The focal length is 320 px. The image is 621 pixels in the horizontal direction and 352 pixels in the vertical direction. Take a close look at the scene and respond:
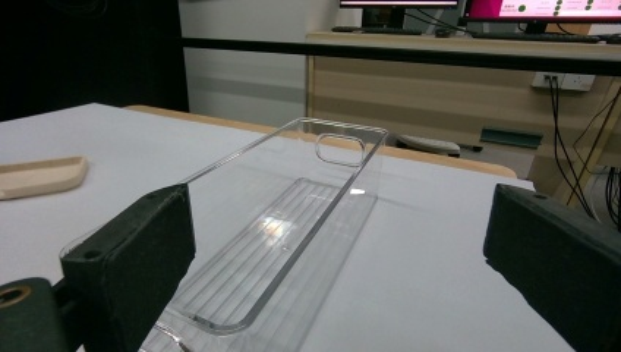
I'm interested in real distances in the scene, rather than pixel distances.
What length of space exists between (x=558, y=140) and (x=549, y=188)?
0.35m

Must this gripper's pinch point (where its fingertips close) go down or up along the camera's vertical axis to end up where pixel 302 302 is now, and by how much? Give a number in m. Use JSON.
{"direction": "down", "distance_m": 0.062}

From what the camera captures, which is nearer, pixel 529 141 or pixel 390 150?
pixel 390 150

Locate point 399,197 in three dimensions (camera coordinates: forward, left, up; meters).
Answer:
(0.340, -0.095, -0.023)

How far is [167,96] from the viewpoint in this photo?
1596mm

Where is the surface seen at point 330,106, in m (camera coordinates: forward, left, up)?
(1.593, -0.103, 0.345)

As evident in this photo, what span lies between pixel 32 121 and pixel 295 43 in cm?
87.1

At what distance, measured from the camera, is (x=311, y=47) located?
116.9 centimetres

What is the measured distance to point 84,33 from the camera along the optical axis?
128.8 cm

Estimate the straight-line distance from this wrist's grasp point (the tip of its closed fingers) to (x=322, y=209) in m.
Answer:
0.20

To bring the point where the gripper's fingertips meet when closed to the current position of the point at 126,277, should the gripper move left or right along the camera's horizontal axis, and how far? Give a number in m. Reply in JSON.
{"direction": "left", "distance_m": 0.045}

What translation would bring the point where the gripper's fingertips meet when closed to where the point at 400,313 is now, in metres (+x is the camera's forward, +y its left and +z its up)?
(0.088, -0.049, -0.080)

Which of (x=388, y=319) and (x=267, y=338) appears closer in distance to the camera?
(x=267, y=338)

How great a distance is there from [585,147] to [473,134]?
0.39 meters

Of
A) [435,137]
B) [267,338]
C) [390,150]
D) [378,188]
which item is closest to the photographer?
[267,338]

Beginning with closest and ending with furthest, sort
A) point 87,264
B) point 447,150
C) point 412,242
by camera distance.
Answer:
point 87,264 → point 412,242 → point 447,150

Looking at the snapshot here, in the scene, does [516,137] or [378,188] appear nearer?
[378,188]

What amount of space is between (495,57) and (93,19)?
1.53 m

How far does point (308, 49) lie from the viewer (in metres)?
1.18

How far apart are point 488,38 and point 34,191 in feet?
5.24

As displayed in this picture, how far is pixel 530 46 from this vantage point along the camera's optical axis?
115.7 centimetres

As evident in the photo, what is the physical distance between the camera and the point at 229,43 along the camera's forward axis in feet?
4.31

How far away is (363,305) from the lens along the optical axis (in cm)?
20.5

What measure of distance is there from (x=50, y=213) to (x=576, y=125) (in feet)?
5.09

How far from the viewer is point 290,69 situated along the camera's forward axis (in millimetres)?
1568

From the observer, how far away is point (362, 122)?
155.5cm

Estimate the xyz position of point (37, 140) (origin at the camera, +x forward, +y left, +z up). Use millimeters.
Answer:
(474, 409, 53)
